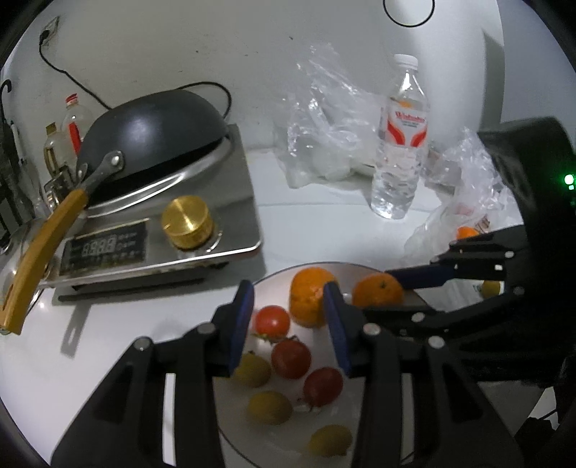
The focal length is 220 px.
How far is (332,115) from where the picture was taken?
28.8cm

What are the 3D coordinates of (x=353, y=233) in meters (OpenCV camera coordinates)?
(0.085, 0.001, 0.273)

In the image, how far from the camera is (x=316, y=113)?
0.293 metres

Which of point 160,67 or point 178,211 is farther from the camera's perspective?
point 160,67

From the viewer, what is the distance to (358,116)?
26.4 cm

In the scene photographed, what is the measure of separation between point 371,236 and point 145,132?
0.323 meters

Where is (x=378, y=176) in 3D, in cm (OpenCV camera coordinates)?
(12.3, -7.5, 27.2)

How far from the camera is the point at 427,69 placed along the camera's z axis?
44.6cm

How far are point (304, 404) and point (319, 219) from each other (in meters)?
0.229

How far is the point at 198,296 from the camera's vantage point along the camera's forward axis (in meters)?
0.205

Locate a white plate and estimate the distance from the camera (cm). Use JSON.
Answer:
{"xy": [275, 289], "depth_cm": 17.9}

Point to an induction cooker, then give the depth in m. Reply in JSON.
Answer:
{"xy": [202, 248], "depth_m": 0.163}

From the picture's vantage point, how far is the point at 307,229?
28.1 cm

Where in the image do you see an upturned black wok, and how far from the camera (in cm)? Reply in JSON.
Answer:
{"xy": [151, 126], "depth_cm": 22.7}

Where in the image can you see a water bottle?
(399, 143)

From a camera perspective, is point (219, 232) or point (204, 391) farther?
point (219, 232)

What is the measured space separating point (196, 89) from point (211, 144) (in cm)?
26.7

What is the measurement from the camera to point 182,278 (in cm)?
21.1

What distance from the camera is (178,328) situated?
0.174m

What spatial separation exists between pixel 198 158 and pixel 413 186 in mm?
287

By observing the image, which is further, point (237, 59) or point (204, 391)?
point (237, 59)
